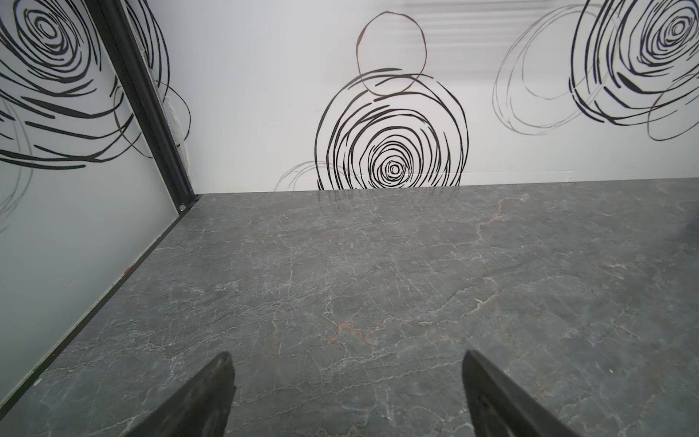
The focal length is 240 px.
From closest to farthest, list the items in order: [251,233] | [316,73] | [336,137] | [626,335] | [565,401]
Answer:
[565,401]
[626,335]
[251,233]
[316,73]
[336,137]

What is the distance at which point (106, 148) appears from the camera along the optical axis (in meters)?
0.356

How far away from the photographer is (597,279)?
28.9 centimetres

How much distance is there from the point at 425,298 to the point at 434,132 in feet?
1.109

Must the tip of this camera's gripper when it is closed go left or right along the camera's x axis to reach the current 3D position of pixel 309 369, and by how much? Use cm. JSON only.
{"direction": "left", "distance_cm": 3.2}

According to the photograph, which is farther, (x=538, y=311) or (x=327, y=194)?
(x=327, y=194)

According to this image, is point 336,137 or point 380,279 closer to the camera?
point 380,279

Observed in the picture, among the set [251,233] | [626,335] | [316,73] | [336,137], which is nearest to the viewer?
[626,335]

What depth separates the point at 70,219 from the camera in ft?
0.994

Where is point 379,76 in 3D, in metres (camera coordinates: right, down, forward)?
(0.059, -0.242, 0.438)

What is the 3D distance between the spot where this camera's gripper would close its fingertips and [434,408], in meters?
0.141

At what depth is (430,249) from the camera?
0.336m

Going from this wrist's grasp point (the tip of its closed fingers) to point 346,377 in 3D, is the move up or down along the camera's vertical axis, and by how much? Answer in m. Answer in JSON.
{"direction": "down", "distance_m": 0.073}

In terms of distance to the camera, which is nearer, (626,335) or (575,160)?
(626,335)

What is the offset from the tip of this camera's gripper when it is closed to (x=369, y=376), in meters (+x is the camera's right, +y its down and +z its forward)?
(0.019, 0.073, 0.111)

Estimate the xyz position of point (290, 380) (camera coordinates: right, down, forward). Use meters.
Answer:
(-0.048, 0.125, 0.205)

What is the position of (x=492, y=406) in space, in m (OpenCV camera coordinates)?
(0.045, 0.054, 0.076)

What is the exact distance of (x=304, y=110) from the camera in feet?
1.509

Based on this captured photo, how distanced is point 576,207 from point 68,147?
75.4 cm

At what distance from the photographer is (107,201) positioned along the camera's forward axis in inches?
13.86

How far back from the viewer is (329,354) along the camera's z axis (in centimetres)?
22.2

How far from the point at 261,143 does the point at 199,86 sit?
13.4 centimetres

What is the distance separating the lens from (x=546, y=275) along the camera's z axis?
11.63 inches

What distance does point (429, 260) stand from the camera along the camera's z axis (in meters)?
0.319

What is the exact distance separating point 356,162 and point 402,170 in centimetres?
9.9

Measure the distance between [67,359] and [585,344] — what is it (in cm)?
47.5

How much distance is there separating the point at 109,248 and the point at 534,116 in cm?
74.9
